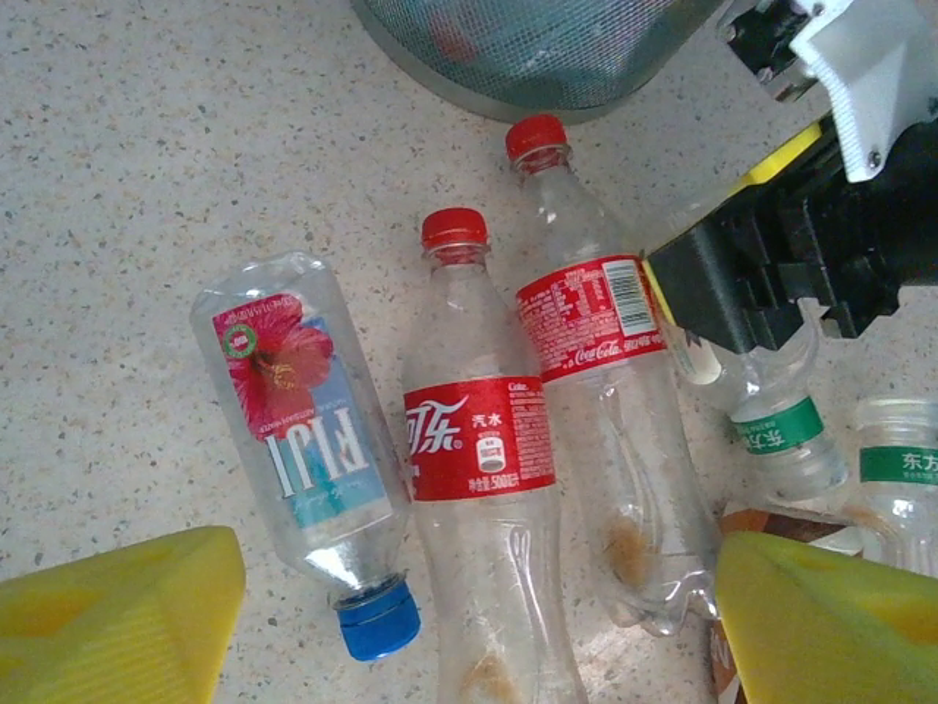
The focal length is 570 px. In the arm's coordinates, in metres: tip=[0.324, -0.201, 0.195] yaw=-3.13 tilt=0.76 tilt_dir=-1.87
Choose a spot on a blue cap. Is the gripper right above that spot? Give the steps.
Blue cap: pixel (380, 622)
Spot straight below the gripper: (381, 521)
Error right in the picture ≈ 0.002 m
Error up in the picture ≈ -0.038 m
Picture right, in the arm's axes = (cos(yaw), sin(yaw)) = (cos(-3.13), sin(-3.13)) = (-1.000, -0.012)
Picture up, in the arm's axes = (-sin(yaw), cos(yaw)) = (0.012, -1.000)
Move = error right × picture right + error up × picture up = 0.002 × (-1.000, -0.012) + (-0.038) × (0.012, -1.000) = (-0.002, 0.038) m
Goal = tip + move = (0.324, -0.201) + (-0.002, 0.038) = (0.322, -0.163) m
Distance to move = √((-0.002)² + 0.038²) = 0.038 m
Lined up (within 0.02 m)? 0.038 ≥ 0.02, so no
